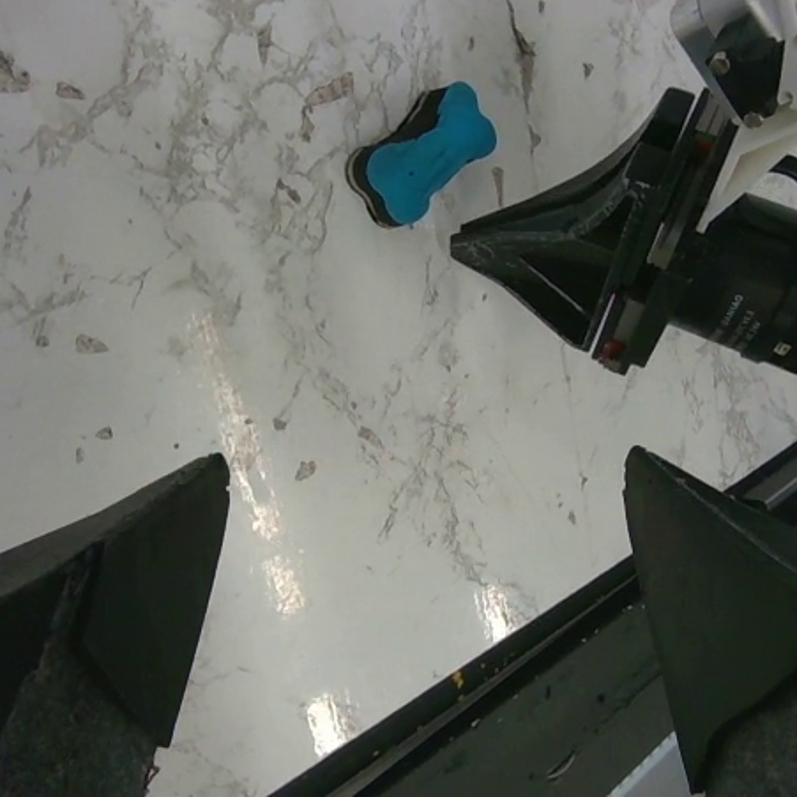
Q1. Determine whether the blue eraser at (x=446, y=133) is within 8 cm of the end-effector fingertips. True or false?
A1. False

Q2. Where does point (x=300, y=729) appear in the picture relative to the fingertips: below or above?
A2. Below

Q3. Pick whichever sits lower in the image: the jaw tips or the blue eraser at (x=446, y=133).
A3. The jaw tips

